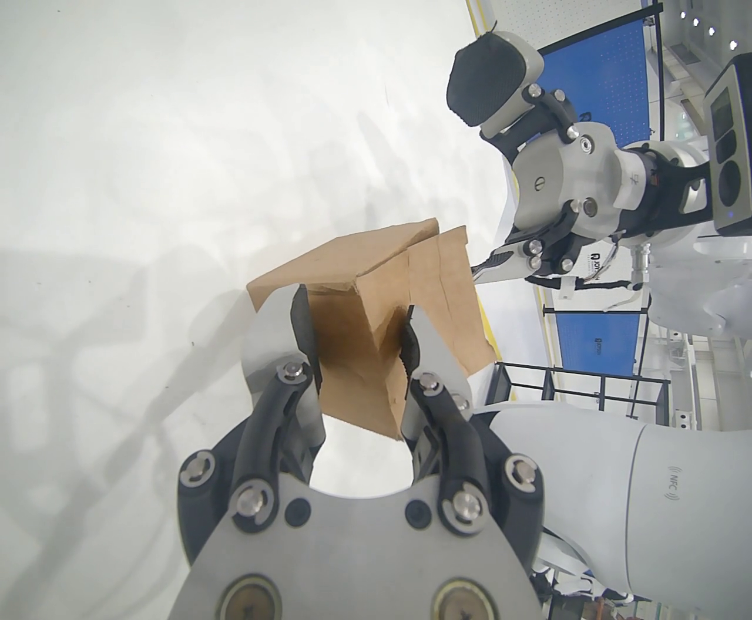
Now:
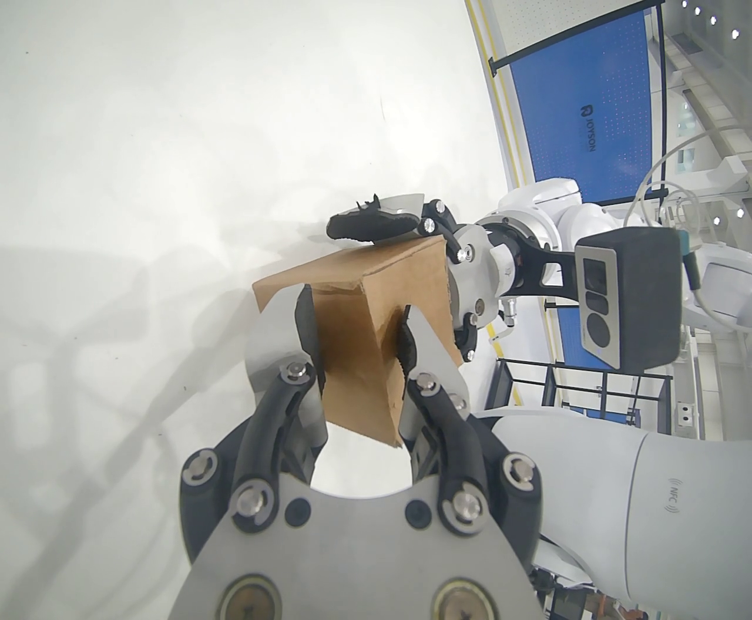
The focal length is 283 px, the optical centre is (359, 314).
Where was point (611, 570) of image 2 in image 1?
[612, 561]
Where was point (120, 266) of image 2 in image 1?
[140, 221]
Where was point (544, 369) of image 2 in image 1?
[542, 372]
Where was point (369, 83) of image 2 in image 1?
[375, 73]
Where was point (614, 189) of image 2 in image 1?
hidden
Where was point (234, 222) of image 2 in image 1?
[247, 190]
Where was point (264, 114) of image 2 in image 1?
[277, 92]
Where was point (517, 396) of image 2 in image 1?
[516, 398]
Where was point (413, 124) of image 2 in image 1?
[416, 115]
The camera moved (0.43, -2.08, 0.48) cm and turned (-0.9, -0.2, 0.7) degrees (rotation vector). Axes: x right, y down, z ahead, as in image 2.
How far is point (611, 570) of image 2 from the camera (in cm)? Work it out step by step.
Same point in image 1: (612, 561)
Lens distortion: too large to triangulate
Estimated depth: about 28.6 cm
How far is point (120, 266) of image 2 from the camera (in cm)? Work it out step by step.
Same point in image 1: (140, 221)
Lens distortion: too large to triangulate
Estimated depth: about 10.9 cm
